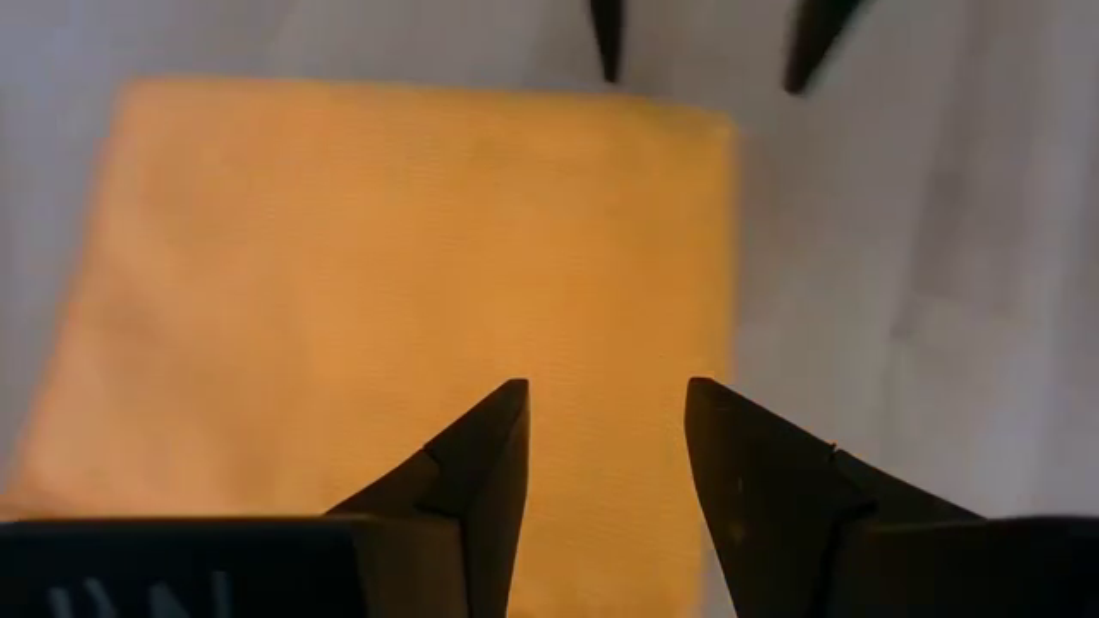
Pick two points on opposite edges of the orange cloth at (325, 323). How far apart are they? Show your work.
Physical size: about 21.8 cm
Endpoints: (75, 291), (722, 376)
Size in pixels = sqrt((722 - 75)^2 + (376 - 291)^2) = 653 px
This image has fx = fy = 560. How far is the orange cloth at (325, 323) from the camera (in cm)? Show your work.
Depth = focal length * physical size / size in pixels = 560 * 21.8 / 653 = 18.7 cm
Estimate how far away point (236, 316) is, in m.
0.183
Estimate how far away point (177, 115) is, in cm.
20.0
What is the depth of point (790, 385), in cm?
17.3
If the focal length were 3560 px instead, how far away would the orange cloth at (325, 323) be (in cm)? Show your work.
Depth = focal length * physical size / size in pixels = 3560 * 21.8 / 653 = 118.8 cm
